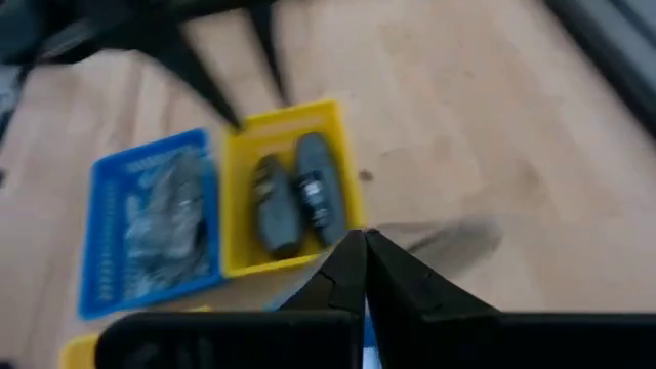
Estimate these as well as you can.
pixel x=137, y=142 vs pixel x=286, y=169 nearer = pixel x=286, y=169
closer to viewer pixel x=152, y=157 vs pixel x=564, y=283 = pixel x=564, y=283
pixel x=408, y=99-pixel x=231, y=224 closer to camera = pixel x=231, y=224
